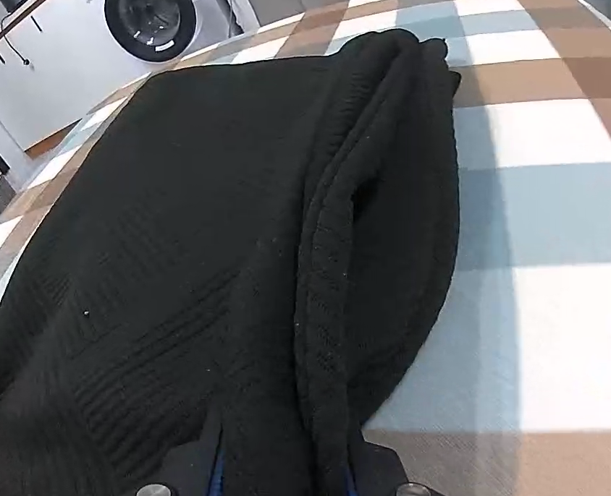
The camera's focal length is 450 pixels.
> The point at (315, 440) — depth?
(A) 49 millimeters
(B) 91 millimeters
B
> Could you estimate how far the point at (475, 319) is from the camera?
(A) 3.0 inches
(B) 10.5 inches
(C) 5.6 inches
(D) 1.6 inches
C
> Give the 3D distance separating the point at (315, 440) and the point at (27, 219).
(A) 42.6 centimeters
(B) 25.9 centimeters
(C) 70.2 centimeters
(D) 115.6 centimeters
A
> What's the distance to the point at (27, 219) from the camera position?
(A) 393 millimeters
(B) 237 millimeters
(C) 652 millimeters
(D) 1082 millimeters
A
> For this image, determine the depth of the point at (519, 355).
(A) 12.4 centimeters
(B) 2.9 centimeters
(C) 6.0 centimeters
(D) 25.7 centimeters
A
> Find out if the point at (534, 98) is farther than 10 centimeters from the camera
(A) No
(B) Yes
B
